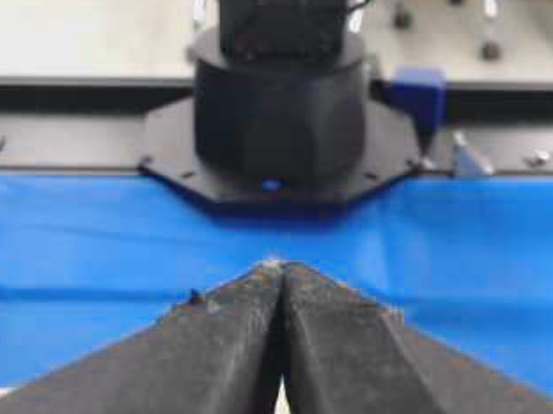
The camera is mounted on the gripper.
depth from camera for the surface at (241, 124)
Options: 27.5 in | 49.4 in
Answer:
27.5 in
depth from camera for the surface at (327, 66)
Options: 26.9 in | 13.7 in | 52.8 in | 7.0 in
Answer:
26.9 in
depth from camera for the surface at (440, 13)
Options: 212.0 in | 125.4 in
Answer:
125.4 in
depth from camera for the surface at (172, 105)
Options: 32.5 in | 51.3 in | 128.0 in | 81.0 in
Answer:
32.5 in
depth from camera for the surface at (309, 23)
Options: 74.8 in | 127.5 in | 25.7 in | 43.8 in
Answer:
25.7 in
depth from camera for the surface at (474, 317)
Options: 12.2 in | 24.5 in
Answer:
24.5 in
